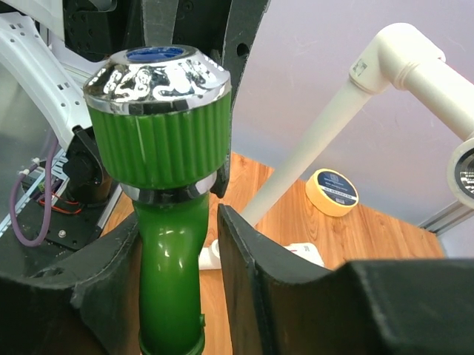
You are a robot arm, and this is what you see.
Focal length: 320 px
(1) Trimming the image from the top edge downward, which of the white pipe at (351, 97) or the green stem at (172, 223) stays visible longer?
Solution: The green stem.
(2) A robot must reject the incorrect claim about distance to the camera. Which does it reject: the white pipe at (351, 97) is nearer or the green stem at (172, 223) is nearer?
Solution: The white pipe is nearer.
(3) If a scanner read the photo column by column starting from the left, which would it reach first: the white pipe at (351, 97) or the green faucet at (157, 92)?
Solution: The green faucet.
(4) Seen from the camera, in which direction would pushing the white pipe at (351, 97) sideways never bring it nearer to the green stem at (172, 223): right or left?
Solution: Right.
(5) In a nearest-first ordering of the white pipe at (351, 97) and the green stem at (172, 223) by distance from the camera, would placing the green stem at (172, 223) second be wrong or correct?
Solution: Wrong.
